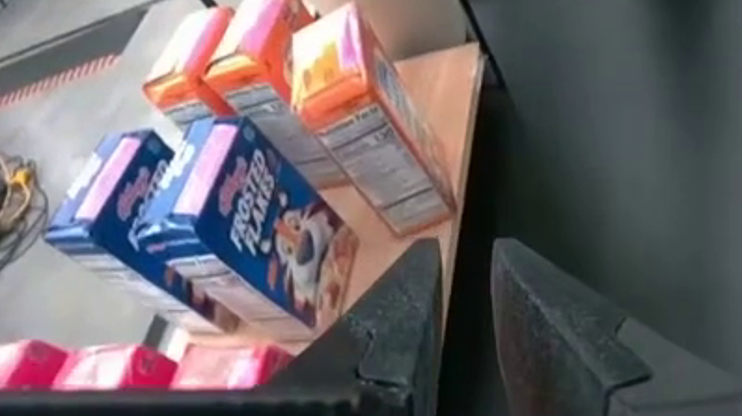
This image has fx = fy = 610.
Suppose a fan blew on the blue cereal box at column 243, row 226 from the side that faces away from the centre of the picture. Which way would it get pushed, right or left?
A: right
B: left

A

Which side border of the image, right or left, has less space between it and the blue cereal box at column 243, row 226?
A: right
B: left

B

